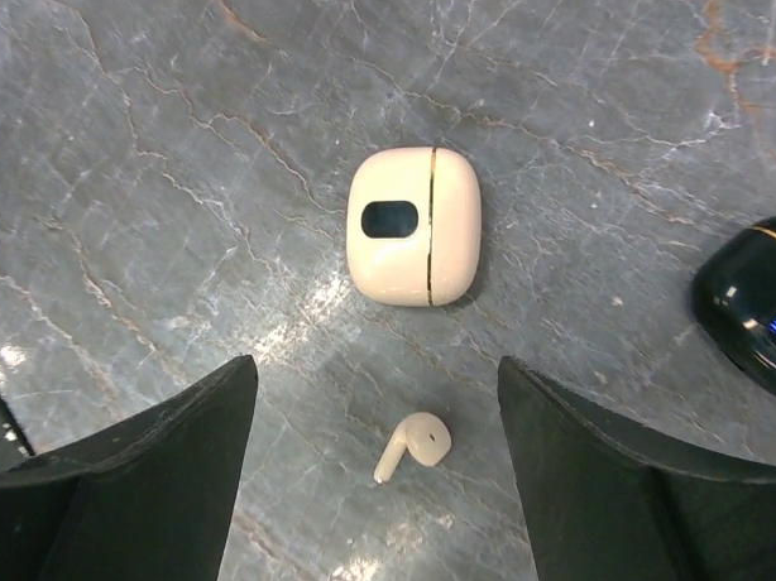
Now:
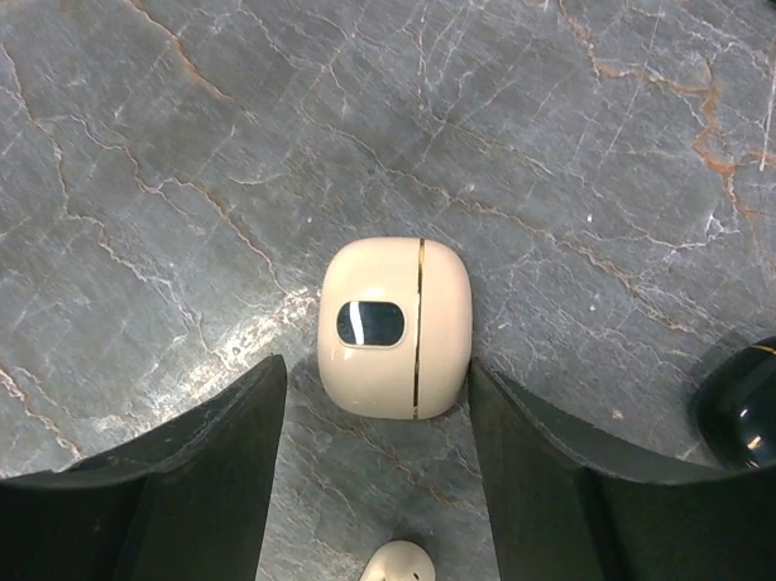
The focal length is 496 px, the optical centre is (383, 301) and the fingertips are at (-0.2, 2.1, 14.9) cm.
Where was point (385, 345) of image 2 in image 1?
[402, 237]
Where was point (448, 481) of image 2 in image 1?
[462, 364]
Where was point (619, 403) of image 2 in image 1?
[619, 291]
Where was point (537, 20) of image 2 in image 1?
out of view
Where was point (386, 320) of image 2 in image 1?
[402, 216]
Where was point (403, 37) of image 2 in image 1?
out of view
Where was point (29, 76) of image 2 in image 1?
[101, 36]
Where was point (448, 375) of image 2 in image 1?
[458, 266]
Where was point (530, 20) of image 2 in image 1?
out of view
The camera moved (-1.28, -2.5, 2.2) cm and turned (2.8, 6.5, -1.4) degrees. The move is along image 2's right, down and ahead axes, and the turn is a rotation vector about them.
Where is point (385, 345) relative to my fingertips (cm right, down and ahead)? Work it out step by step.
Same point in image 1: (402, 237)
Lens distortion: small
Without the rotation = (402, 237) rotated by (-2.8, -6.5, 1.4) degrees = (347, 261)
Parallax in y = 261 - 345 = -84 px
Pixels from centre = 261 - 301 = -40 px
Depth = (focal length * move down - pixels from centre * move ahead) / parallax = (496 * (-2.5) - (-40) * 2.2) / (-84) = (-1240 - (-88)) / (-84) = -1152 / (-84) = 13.7 cm
Right of the camera = (x - centre x) * depth / focal length = (385 - 383) * 13.7 / 496 = 0.1 cm
Down from the camera = (y - centre y) * depth / focal length = (345 - 301) * 13.7 / 496 = 1.2 cm
From the fingertips = (right, down, depth) - fingertips = (0.1, 1.2, 13.7) - (-0.2, 2.1, 14.9) = (0.3, -0.9, -1.2) cm
Between the fingers? maybe
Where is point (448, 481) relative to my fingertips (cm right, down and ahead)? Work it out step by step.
Same point in image 1: (462, 364)
Lens distortion: small
Without the rotation = (462, 364) rotated by (-2.8, -6.5, 1.4) degrees = (404, 389)
Parallax in y = 389 - 481 = -92 px
Pixels from centre = 389 - 301 = 88 px
Depth = (focal length * move down - pixels from centre * move ahead) / parallax = (496 * (-2.5) - 88 * 2.2) / (-92) = (-1240 - 193.6) / (-92) = -1433.6 / (-92) = 15.6 cm
Right of the camera = (x - centre x) * depth / focal length = (448 - 383) * 15.6 / 496 = 2.0 cm
Down from the camera = (y - centre y) * depth / focal length = (481 - 301) * 15.6 / 496 = 5.7 cm
From the fingertips = (right, down, depth) - fingertips = (2.0, 5.7, 15.6) - (-0.2, 2.1, 14.9) = (2.2, 3.6, 0.7) cm
Between the fingers? no
